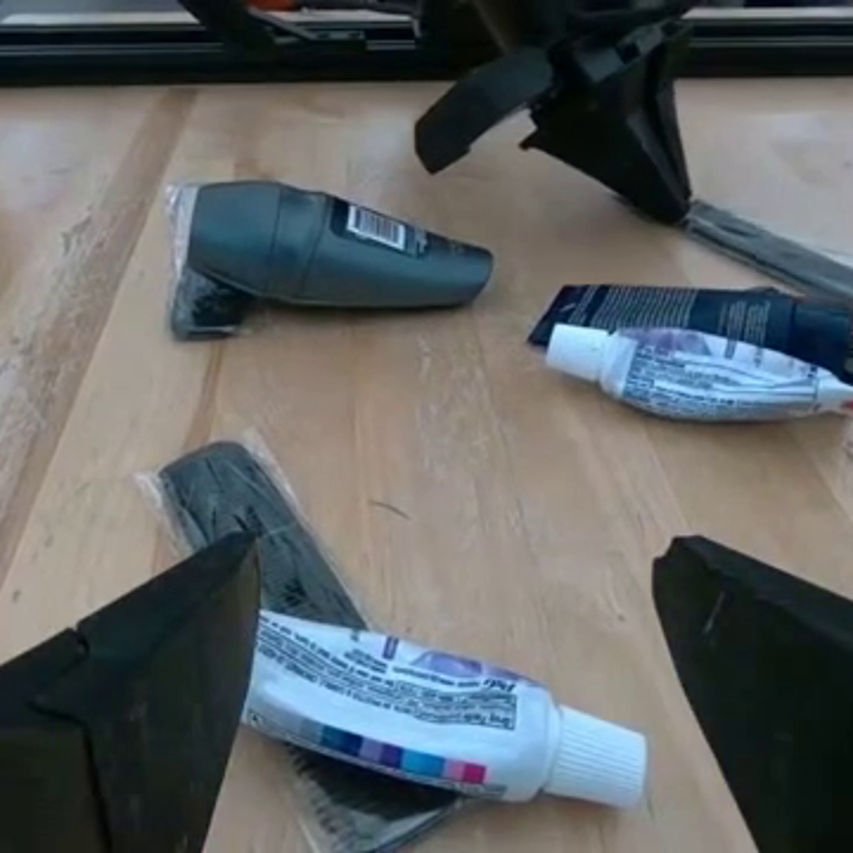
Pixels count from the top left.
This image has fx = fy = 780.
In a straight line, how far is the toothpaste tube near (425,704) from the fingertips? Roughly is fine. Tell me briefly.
roughly 6 cm
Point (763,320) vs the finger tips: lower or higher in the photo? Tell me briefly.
In the photo, point (763,320) appears higher than the finger tips.
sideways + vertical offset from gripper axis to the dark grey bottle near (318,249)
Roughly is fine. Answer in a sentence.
It's 3 cm left and 2 cm up in the gripper's frame.
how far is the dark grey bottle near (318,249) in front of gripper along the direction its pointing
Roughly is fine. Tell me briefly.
Around 18 cm forward.
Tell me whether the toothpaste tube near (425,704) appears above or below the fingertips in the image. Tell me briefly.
The toothpaste tube near (425,704) appears below the fingertips in the image.
